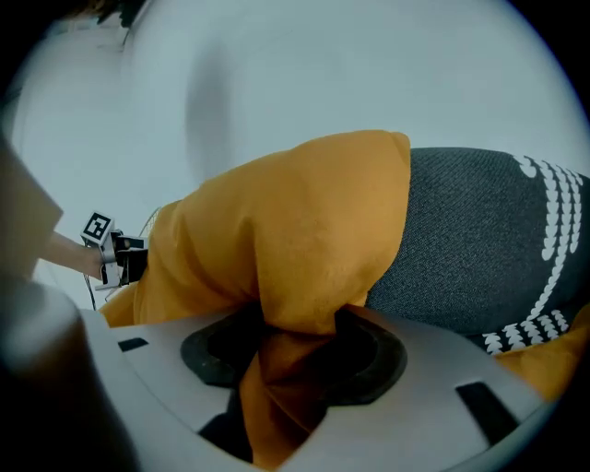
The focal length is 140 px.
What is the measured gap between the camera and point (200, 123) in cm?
27.5

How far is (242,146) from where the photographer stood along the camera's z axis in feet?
0.859

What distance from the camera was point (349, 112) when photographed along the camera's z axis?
0.533 ft

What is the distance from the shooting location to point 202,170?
0.348 meters

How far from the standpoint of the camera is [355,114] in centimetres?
16.1

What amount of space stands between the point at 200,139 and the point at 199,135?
0.046 feet

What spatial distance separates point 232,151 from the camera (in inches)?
10.97

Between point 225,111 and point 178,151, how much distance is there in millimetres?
277

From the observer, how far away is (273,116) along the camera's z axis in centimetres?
20.8

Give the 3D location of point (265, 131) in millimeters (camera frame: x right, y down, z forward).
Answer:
(-58, -192, 228)

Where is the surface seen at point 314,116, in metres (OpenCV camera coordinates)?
(0.030, -0.185, 0.185)

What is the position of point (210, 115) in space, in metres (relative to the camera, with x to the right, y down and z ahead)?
(-0.212, -0.290, 0.254)

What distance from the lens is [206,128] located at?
0.907ft

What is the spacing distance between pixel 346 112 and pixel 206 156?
1.182 ft

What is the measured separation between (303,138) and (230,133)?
0.177m

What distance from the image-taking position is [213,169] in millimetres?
329
